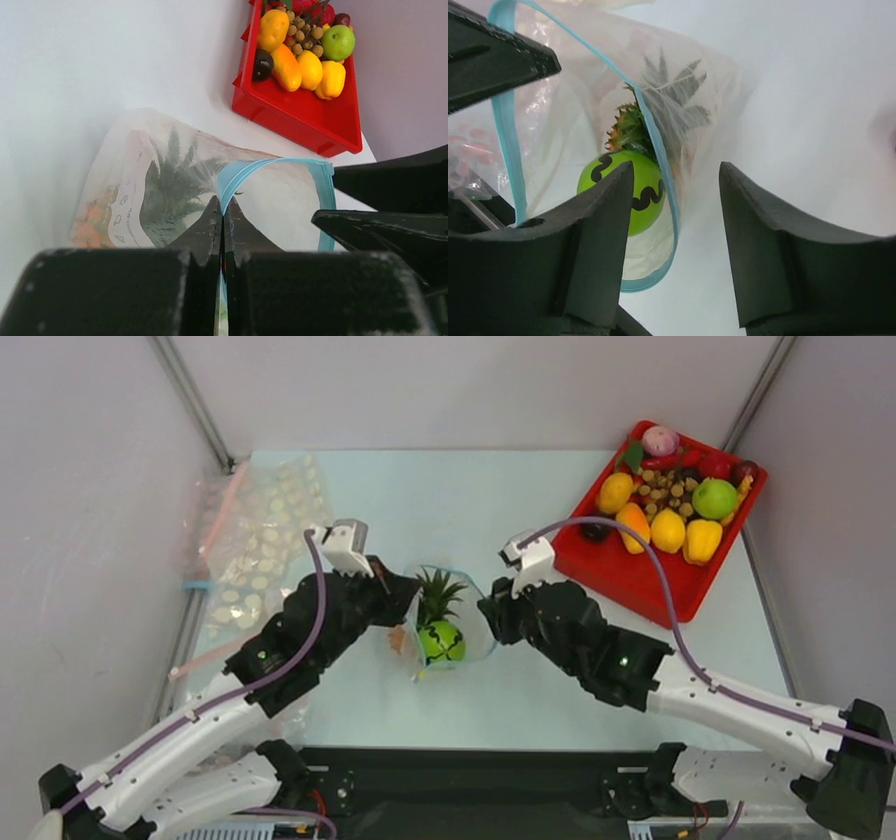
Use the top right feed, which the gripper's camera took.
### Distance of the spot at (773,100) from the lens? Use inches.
16.5 in.

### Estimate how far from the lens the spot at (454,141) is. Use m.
0.465 m.

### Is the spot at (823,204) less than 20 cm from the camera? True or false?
False.

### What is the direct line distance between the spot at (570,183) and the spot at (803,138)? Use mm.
356 mm.

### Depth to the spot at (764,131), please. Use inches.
15.9 in.

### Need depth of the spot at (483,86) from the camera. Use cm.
15.3 cm.

